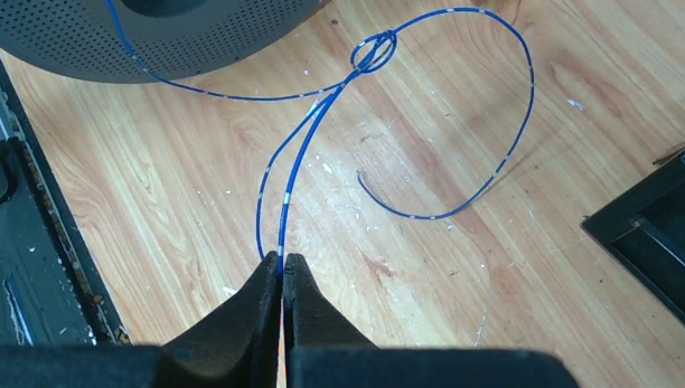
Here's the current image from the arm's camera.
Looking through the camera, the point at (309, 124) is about 0.334 m away.
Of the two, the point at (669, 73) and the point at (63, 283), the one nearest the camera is the point at (669, 73).
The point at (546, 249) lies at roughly 0.282 m from the camera.
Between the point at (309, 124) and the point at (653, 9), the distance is 0.207 m.
